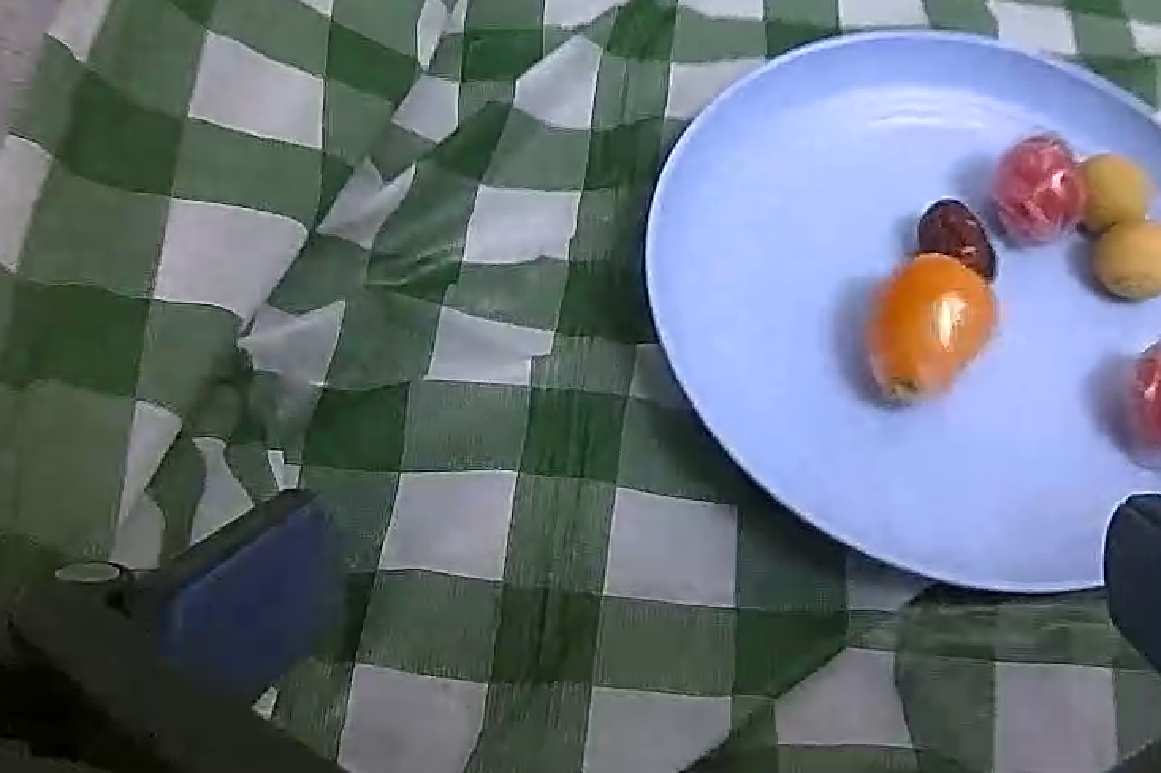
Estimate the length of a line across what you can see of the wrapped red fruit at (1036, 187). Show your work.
True size ≈ 3.3 cm
Edge pixels: (1031, 137), (1042, 242)
Size in the image = sqrt((1042 - 1031)^2 + (242 - 137)^2) = 106 px
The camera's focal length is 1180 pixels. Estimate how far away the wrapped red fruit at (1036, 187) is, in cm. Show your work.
Distance from the camera = focal length * true size / size in the image = 1180 * 3.3 / 106 = 36.7 cm
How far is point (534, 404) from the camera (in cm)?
31.4
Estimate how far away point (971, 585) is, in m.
0.28
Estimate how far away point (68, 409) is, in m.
0.18
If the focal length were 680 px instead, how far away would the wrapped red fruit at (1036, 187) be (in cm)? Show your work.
Distance from the camera = focal length * true size / size in the image = 680 * 3.3 / 106 = 21.2 cm
